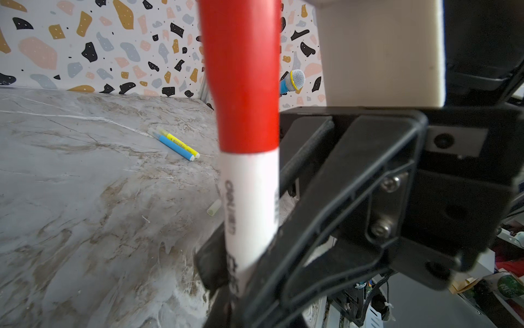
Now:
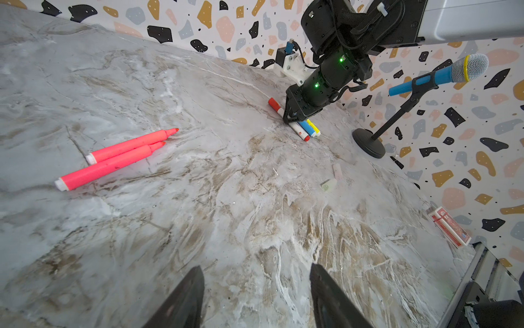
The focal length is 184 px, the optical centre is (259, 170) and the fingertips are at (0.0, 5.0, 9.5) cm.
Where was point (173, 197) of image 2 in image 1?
out of view
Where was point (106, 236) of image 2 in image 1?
out of view
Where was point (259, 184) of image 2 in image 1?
[121, 246]
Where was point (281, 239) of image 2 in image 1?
[160, 301]
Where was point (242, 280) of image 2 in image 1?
out of view
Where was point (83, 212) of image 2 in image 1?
out of view
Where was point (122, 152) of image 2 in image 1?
out of view
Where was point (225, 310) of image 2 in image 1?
out of view
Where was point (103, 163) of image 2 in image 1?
out of view
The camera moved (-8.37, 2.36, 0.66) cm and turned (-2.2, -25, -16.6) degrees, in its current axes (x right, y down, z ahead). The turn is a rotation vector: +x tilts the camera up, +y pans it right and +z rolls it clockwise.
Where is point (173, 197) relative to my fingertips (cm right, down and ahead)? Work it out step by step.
Same point in image 1: out of view, so can't triangulate
Depth ~ 24.0 cm
Right of the camera ~ -11.2 cm
Down from the camera ~ 3.3 cm
From the fingertips = (right, down, depth) - fingertips = (-11.2, 3.3, 24.0) - (0.0, 5.0, 9.5) = (-11.2, -1.7, 14.5) cm
Between the fingers? no
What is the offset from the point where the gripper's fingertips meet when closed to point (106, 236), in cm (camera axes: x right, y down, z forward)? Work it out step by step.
Same point in image 1: out of view, so can't triangulate
Depth ~ 18.8 cm
Right of the camera ~ -15.6 cm
Down from the camera ~ 6.3 cm
From the fingertips = (right, down, depth) - fingertips = (-15.6, 6.3, 18.8) - (0.0, 5.0, 9.5) = (-15.6, 1.3, 9.3) cm
Between the fingers? no
